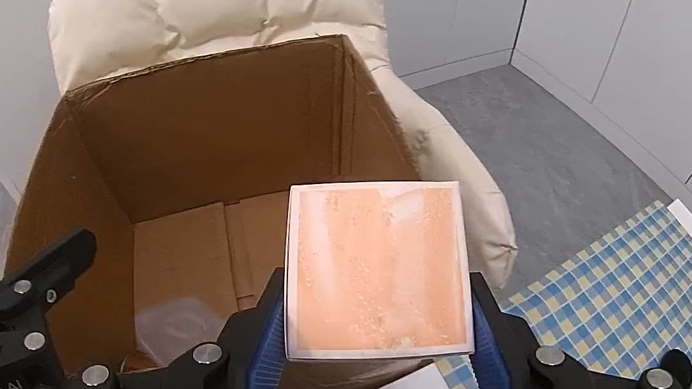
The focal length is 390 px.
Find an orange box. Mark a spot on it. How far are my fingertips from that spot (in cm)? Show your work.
Where the fingertips would meet: at (377, 287), depth ≈ 12.9 cm
Orange box: at (377, 255), depth ≈ 10.4 cm
Ahead = object depth − fingertip depth = 10.4 − 12.9 = -2.5 cm
Right of the fingertips ≈ 0.0 cm
Down from the fingertips ≈ -1.6 cm
Distance = √(ahead² + right² + down²) = √((-2.5)² + 0.0² + (-1.6)²) = 3.0 cm
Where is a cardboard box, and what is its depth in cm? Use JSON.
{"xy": [180, 161], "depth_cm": 40.0}
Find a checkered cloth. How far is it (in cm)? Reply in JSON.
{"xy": [644, 293], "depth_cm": 36.8}
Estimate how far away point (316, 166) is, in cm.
48.1
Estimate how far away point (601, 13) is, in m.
1.086
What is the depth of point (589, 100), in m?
1.289
